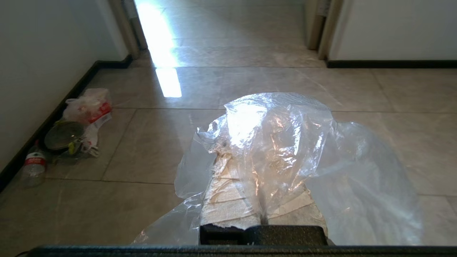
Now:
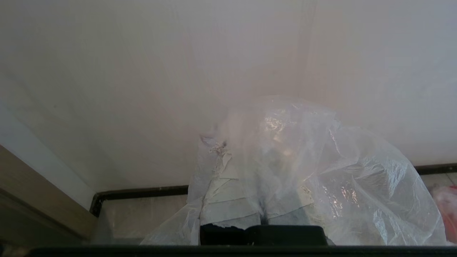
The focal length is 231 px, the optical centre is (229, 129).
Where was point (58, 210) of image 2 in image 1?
out of view
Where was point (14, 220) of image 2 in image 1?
out of view
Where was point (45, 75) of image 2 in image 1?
out of view
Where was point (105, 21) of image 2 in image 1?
out of view
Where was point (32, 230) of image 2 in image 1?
out of view
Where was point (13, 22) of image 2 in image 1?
out of view
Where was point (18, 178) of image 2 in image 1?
out of view
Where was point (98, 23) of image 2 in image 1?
out of view
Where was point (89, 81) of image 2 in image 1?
out of view
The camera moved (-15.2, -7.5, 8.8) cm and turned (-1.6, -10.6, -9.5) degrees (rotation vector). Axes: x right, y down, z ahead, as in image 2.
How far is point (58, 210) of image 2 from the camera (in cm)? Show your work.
Same point in image 1: out of view, so can't triangulate
Depth by eye ≈ 62.0 cm
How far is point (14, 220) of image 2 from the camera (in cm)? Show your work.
Same point in image 1: out of view, so can't triangulate
Depth by eye ≈ 56.6 cm
